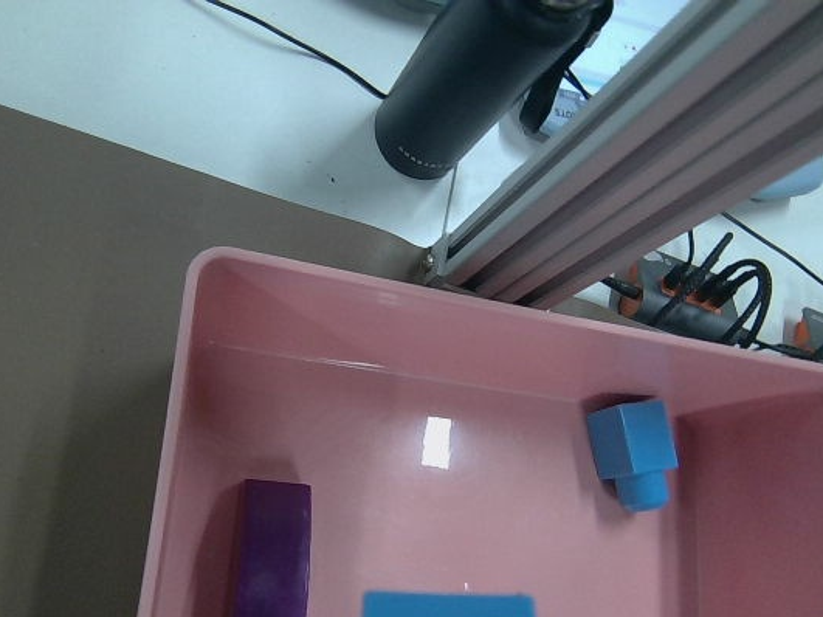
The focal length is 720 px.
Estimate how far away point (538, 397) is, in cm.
41.4
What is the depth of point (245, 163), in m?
0.501
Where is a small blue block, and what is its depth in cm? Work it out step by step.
Position in the image: (631, 441)
Endpoints: (624, 403), (645, 508)
Size in the image = sqrt((645 - 624)^2 + (508 - 403)^2) = 107 px
Actual size: about 5.8 cm
Depth = focal length * actual size / size in the image = 720 * 5.8 / 107 = 39.0 cm
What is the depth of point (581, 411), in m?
0.422
